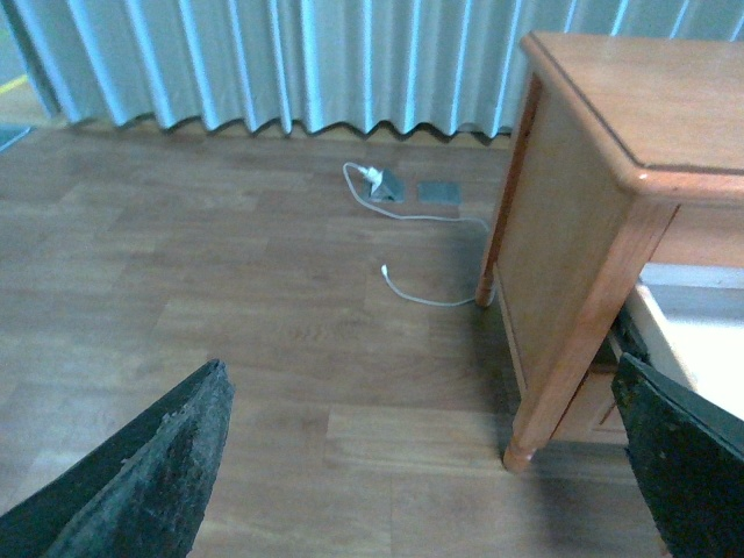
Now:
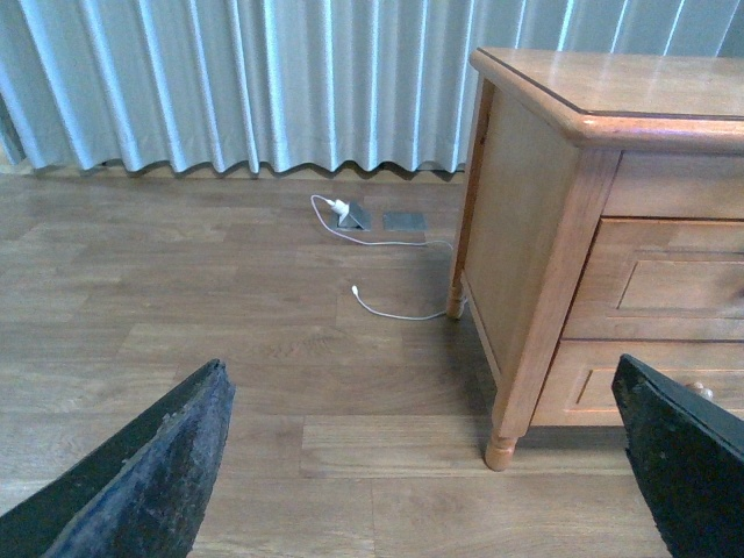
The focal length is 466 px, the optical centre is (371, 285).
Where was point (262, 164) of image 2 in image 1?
[294, 122]
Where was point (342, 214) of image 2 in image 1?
[375, 183]
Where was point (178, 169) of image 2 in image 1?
[210, 126]
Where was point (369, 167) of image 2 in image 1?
[404, 130]
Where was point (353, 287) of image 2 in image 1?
[383, 267]
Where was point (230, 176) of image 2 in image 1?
[262, 134]
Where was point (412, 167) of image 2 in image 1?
[450, 131]
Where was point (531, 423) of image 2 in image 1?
[552, 437]
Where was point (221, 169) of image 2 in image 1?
[253, 127]
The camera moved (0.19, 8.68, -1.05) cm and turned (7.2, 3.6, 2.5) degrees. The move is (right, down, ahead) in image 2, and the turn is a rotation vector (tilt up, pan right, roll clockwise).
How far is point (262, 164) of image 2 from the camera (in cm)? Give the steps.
Match in image 1: (294, 122)
Lens distortion: small
Corrected for the turn = (294, 122) rotated by (-7.2, -3.6, -2.5) degrees = (261, 188)
Parallax in y = 188 - 164 = 24 px
Pixels from centre = 188 - 285 = -97 px
Depth = (focal length * move down - pixels from centre * move ahead) / parallax = (466 * 8.68 - (-97) * (-1.05)) / 24 = (4044.88 - 101.85) / 24 = 3943.03 / 24 = 164.3 cm
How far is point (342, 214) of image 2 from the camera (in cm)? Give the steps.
Match in image 1: (375, 183)
Lens distortion: small
Corrected for the turn = (375, 183) rotated by (-7.2, -3.6, -2.5) degrees = (343, 243)
Parallax in y = 243 - 214 = 29 px
Pixels from centre = 243 - 285 = -42 px
Depth = (focal length * move down - pixels from centre * move ahead) / parallax = (466 * 8.68 - (-42) * (-1.05)) / 29 = (4044.88 - 44.1) / 29 = 4000.78 / 29 = 138.0 cm
